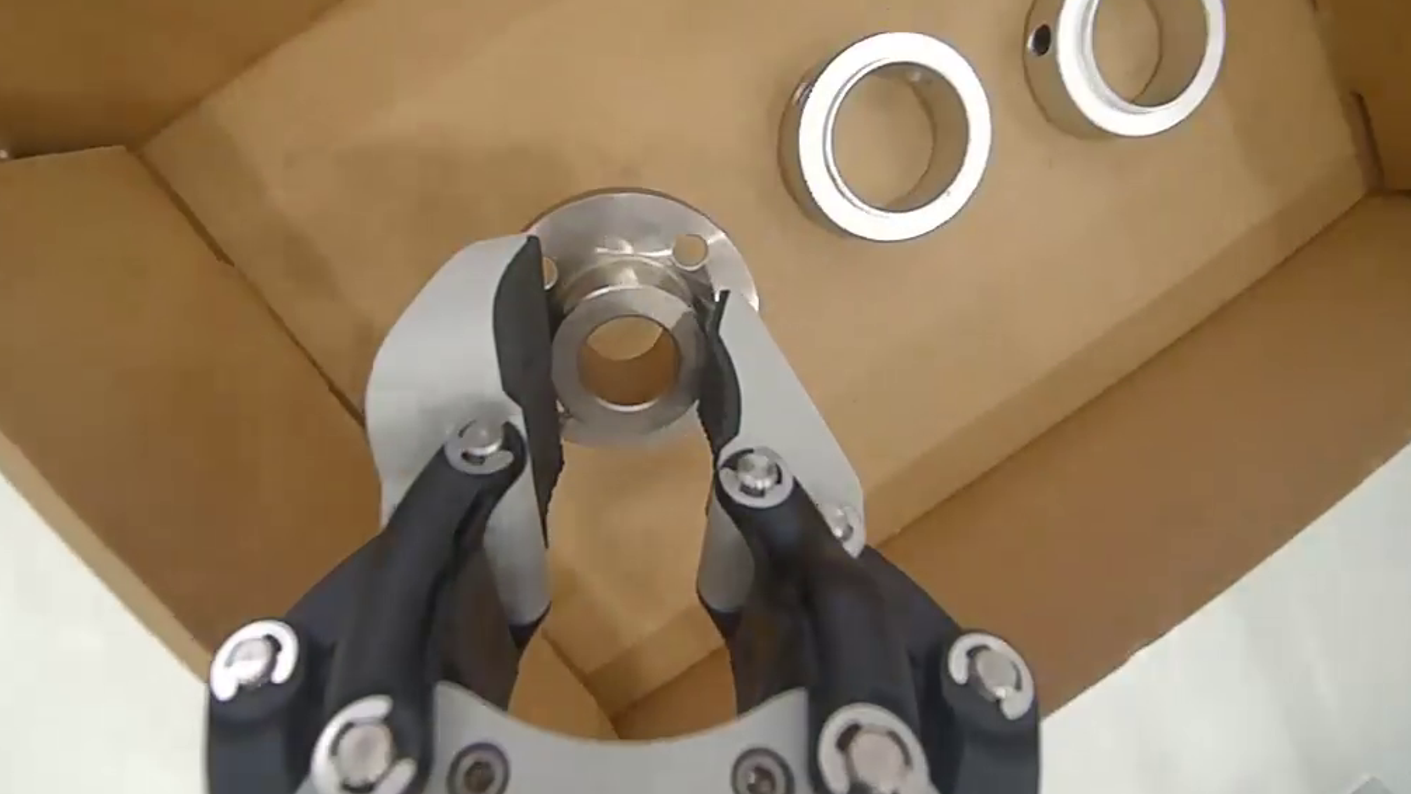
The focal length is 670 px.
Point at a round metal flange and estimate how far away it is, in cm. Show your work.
Position in the image: (633, 257)
Opposite edges: (632, 191), (668, 429)
Apparent size = sqrt((668 - 632)^2 + (429 - 191)^2) = 241 px
Real size: about 4.8 cm
Distance = focal length * real size / apparent size = 670 * 4.8 / 241 = 13.3 cm
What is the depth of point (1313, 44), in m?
0.180
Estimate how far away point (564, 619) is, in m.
0.191
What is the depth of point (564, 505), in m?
0.184
